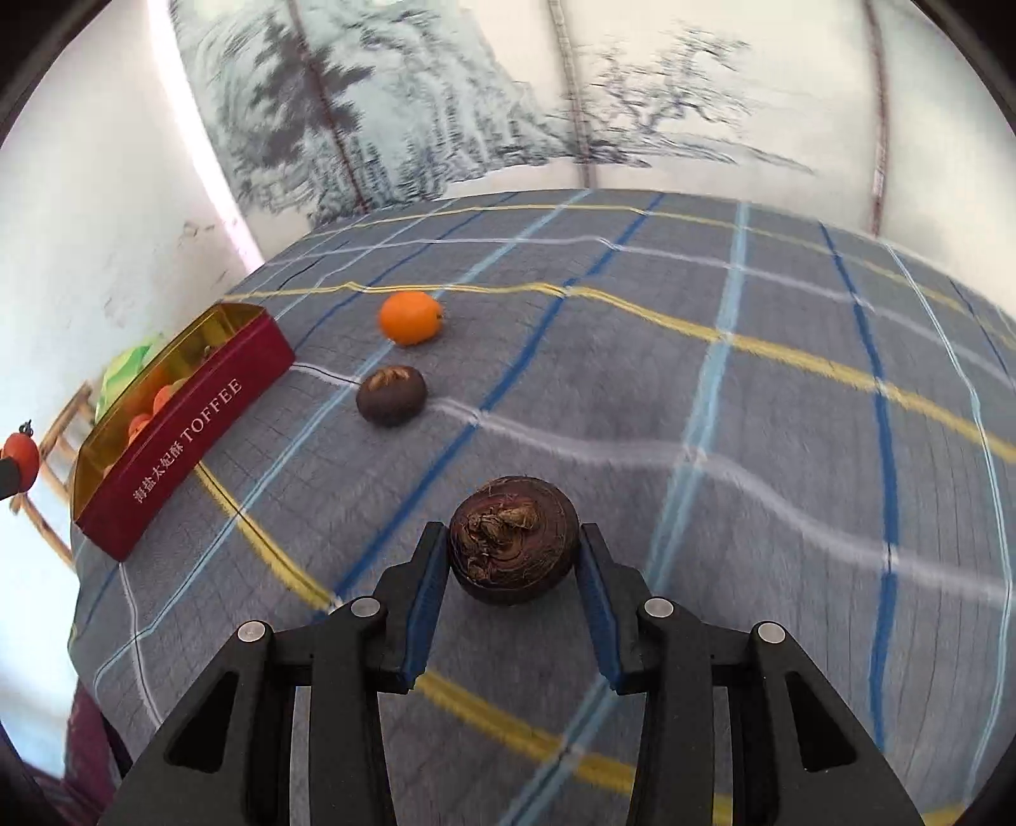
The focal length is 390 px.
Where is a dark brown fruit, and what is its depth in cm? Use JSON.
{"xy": [513, 537], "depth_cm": 10.9}
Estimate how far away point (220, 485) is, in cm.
19.9
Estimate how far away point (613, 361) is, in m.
0.199
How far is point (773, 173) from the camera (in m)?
0.387
